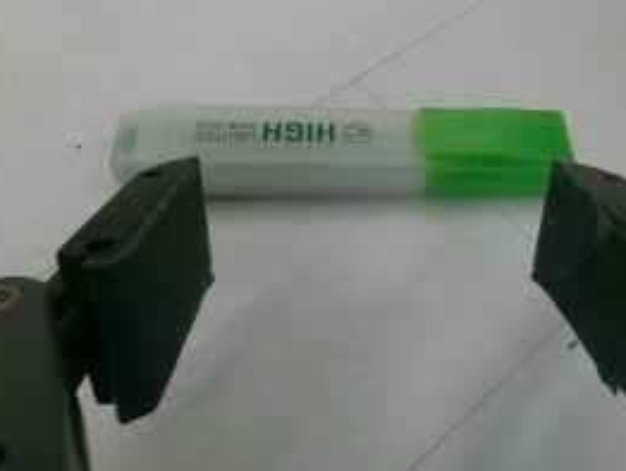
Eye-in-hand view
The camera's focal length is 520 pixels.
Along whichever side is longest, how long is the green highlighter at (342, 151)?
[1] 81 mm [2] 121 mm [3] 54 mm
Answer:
2
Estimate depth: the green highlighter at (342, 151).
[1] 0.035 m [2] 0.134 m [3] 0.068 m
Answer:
2
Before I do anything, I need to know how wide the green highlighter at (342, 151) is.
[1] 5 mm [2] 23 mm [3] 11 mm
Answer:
2
